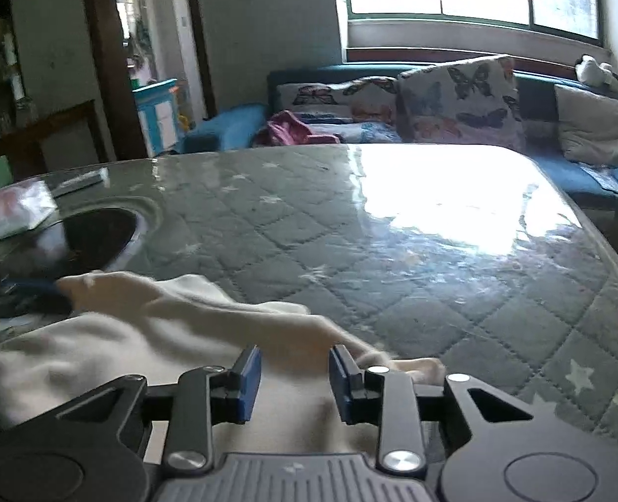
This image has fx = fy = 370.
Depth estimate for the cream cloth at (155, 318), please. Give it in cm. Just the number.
22.2
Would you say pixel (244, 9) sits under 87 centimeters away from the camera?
Nope
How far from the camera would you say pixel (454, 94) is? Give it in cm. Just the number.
153.4
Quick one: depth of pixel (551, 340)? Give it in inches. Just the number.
7.6
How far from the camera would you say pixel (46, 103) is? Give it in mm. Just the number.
2036
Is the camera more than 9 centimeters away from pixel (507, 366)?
Yep
